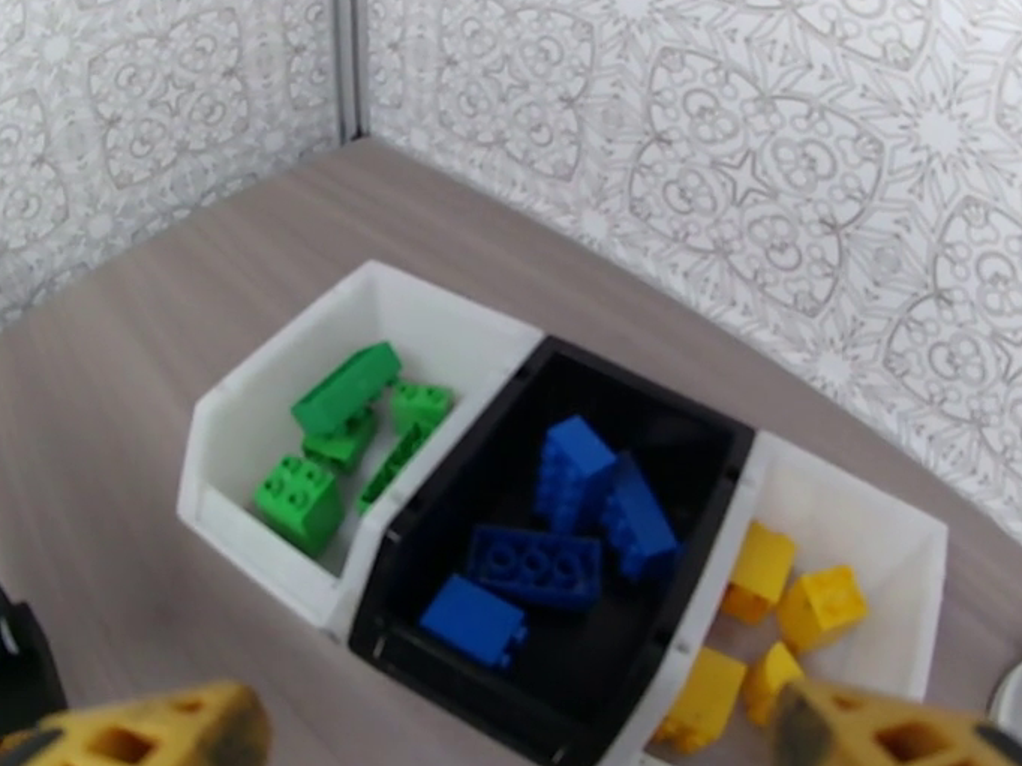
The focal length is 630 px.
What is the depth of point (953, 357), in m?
0.367
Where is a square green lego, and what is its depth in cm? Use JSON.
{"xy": [298, 502], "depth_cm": 29.0}
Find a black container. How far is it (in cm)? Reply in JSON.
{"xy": [582, 670], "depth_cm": 28.7}
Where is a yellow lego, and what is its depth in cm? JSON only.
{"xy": [703, 708], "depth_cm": 24.6}
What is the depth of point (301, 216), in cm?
53.4
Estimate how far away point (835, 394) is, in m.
0.461
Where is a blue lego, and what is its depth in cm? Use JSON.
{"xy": [465, 616], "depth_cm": 26.9}
